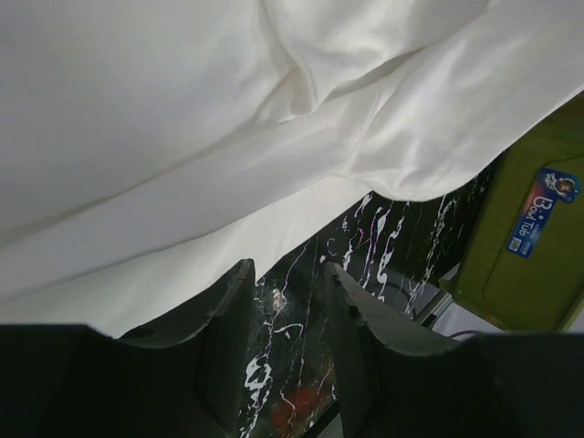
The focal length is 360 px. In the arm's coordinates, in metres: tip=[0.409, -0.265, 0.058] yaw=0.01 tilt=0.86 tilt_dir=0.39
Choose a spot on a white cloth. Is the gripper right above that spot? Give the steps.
White cloth: pixel (161, 122)
Where the gripper would land: (234, 234)
Gap right in the picture: about -0.026 m
Gap up in the picture: about 0.059 m
Picture right, in the arm's axes = (cos(yaw), sin(yaw)) = (cos(0.01), sin(0.01)) = (1.000, 0.010)
Picture up, in the arm's axes = (-sin(yaw), cos(yaw)) = (-0.010, 1.000)
Move = gap right * picture right + gap up * picture up = -0.026 * (1.000, 0.010) + 0.059 * (-0.010, 1.000) = (-0.027, 0.059) m
Goal = tip + move = (0.409, -0.265) + (-0.027, 0.059) = (0.382, -0.206) m
Length of the move = sqrt((-0.027)^2 + 0.059^2) = 0.065 m
Lined up (within 0.02 m)? 0.065 >= 0.02, so no
